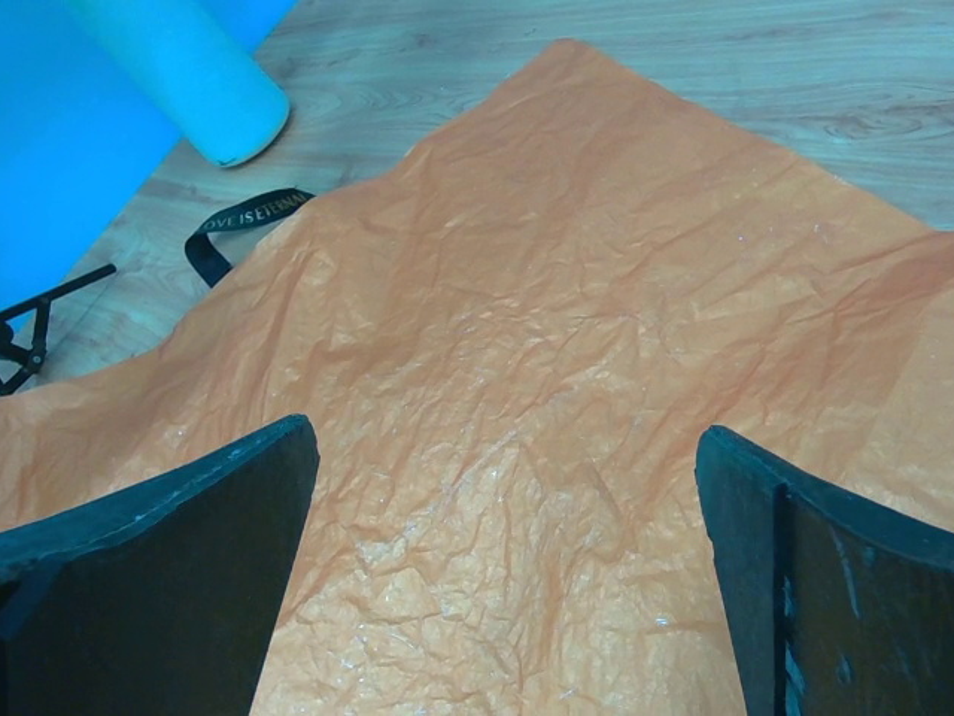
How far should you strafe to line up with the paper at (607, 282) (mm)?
Right 49 mm.
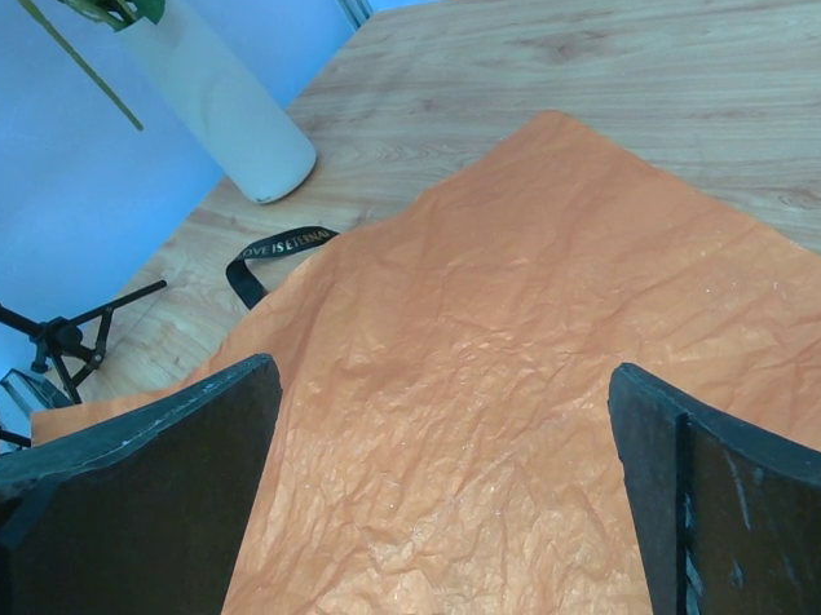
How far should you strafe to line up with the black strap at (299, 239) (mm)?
Left 161 mm.
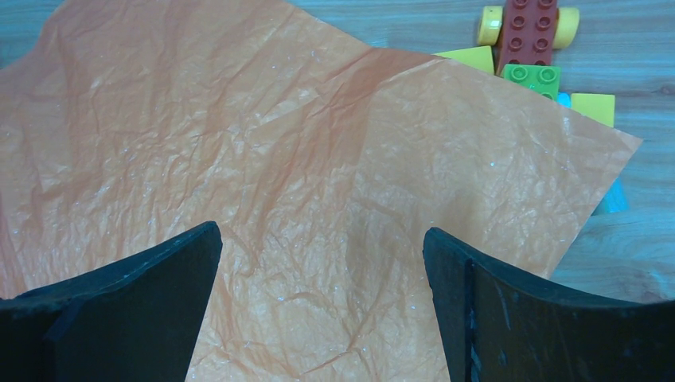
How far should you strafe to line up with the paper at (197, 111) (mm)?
Left 120 mm.
